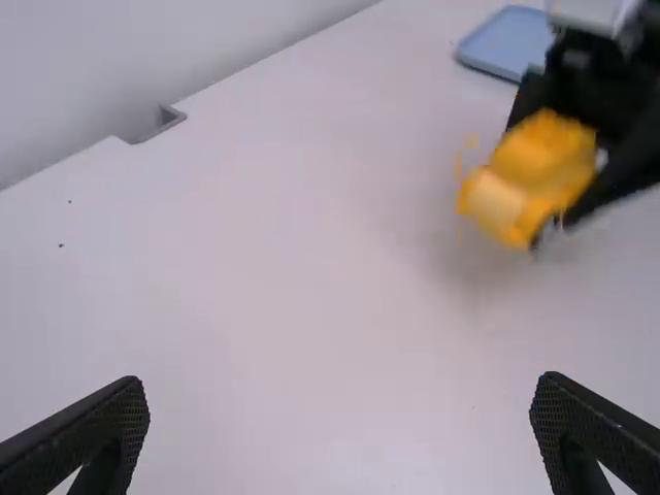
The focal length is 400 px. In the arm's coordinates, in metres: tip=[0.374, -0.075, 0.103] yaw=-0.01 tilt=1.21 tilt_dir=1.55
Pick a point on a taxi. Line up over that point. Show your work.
Taxi: pixel (530, 180)
Spot straight below the gripper: below the image
Offset right in the image ~ 0.109 m
Offset up in the image ~ 0.144 m
Image right, in the arm's axes = (cos(yaw), sin(yaw)) = (cos(-0.01), sin(-0.01)) = (1.000, -0.010)
Image up, in the arm's axes = (-sin(yaw), cos(yaw)) = (0.010, 1.000)
Move = offset right * image right + offset up * image up = 0.109 * (1.000, -0.010) + 0.144 * (0.010, 1.000) = (0.110, 0.143) m
Goal = tip + move = (0.374, -0.075) + (0.110, 0.143) = (0.484, 0.068) m
Length of the move = sqrt(0.110**2 + 0.143**2) = 0.180 m
Lined up before moving (within 0.02 m)? 0.180 >= 0.02, so no
